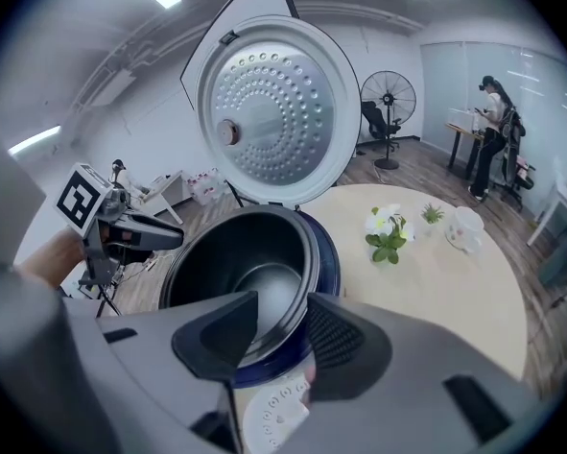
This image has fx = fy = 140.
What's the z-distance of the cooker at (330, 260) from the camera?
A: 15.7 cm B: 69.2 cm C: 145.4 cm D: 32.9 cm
A
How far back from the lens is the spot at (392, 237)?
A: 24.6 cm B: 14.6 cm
A
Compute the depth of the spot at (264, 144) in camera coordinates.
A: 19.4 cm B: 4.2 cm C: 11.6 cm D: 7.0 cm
A
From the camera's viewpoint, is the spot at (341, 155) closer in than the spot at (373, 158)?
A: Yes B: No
A
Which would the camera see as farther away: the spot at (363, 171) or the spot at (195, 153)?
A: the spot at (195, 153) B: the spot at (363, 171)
A
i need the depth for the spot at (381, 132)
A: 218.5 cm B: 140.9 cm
A
